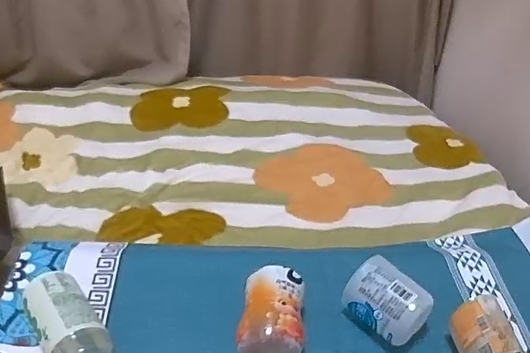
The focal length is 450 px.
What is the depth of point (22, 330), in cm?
42.9
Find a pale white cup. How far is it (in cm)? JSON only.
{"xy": [385, 299], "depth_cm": 39.6}
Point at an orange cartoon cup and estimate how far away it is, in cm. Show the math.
Pixel: (271, 318)
Edge pixels: (239, 320), (302, 320)
Span in the image = 302 − 239 = 63 px
Real span ≈ 5.5 cm
Depth = focal length × real span ÷ span in the image = 450 × 5.5 ÷ 63 = 39.3 cm
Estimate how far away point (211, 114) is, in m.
1.156
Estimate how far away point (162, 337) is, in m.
0.431
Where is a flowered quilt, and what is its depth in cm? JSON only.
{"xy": [144, 148], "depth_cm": 106.6}
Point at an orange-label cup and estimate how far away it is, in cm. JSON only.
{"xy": [487, 343], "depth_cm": 34.7}
